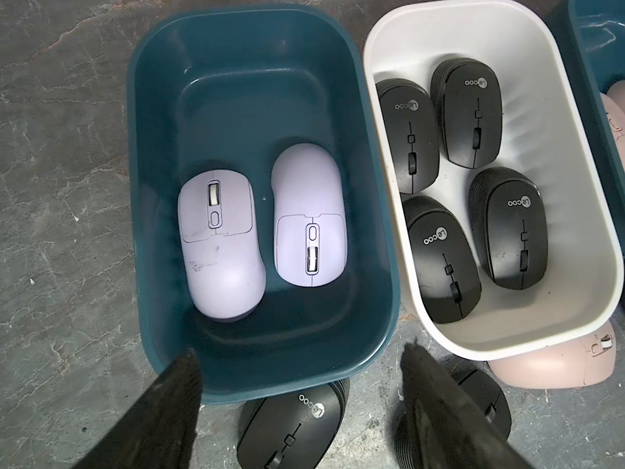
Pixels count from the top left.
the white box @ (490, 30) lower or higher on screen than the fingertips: higher
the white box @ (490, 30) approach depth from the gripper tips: 24.9 centimetres
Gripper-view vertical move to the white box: up
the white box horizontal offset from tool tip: right: 16.5 centimetres
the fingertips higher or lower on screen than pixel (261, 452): higher
